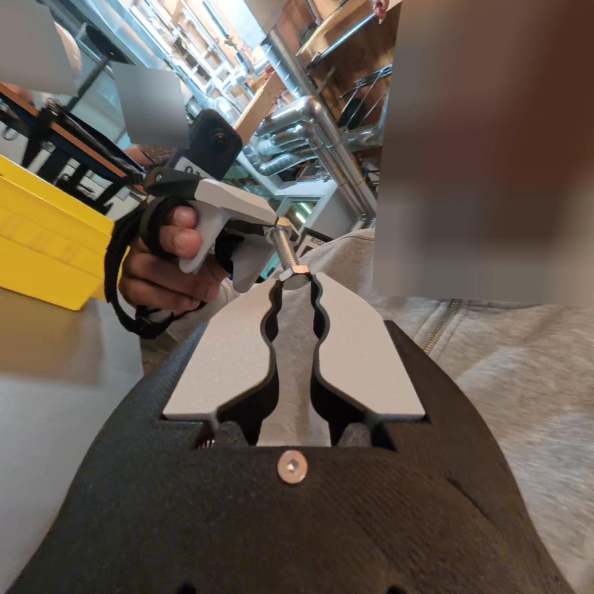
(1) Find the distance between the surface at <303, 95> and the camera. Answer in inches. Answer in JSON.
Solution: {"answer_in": 96.5}
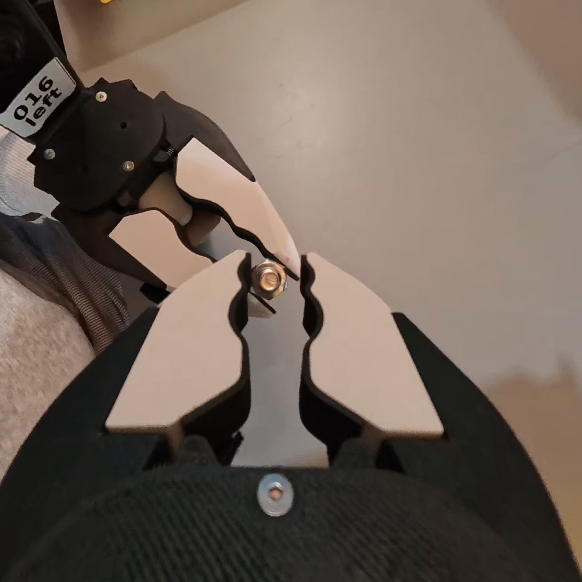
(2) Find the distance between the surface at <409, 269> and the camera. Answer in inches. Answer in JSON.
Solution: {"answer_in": 11.1}
